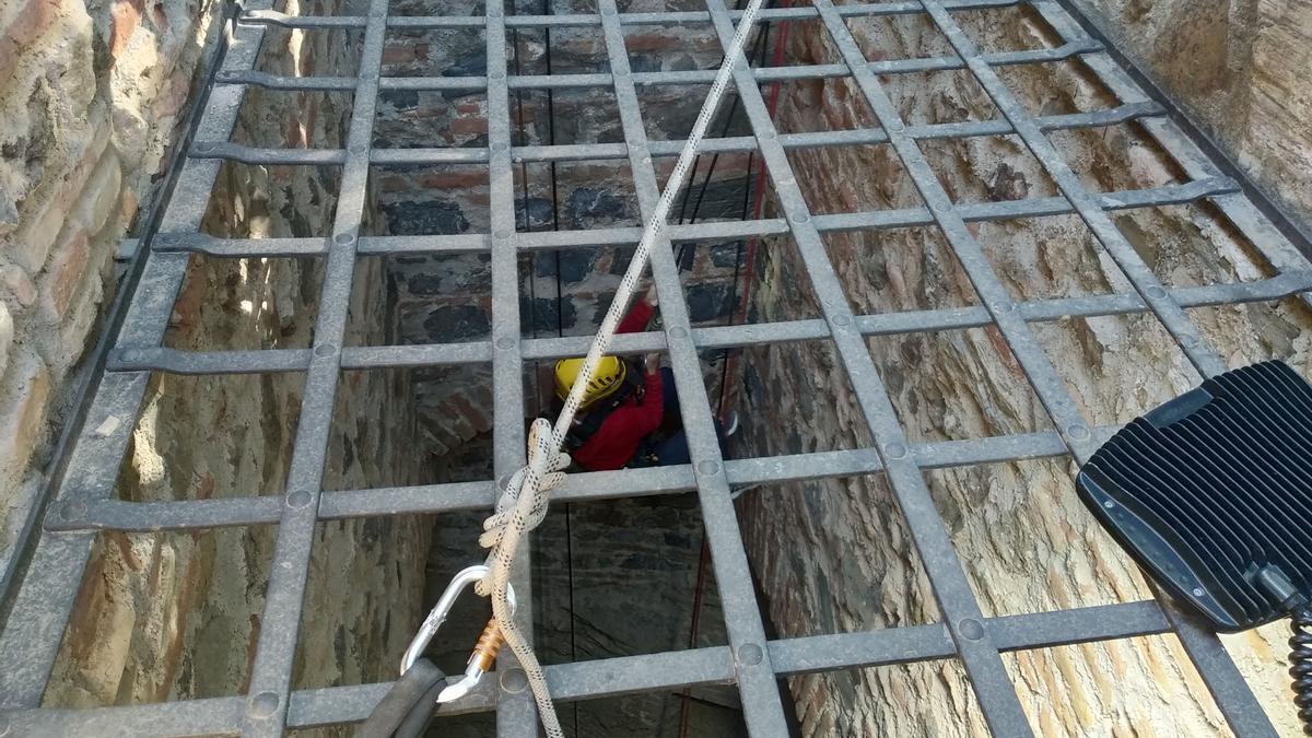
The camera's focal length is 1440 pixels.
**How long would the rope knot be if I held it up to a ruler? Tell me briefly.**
My estimate is 14.0 cm.

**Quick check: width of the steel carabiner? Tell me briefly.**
About 6.3 cm, judging by the image.

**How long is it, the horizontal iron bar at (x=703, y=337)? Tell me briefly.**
Probably 116.6 cm.

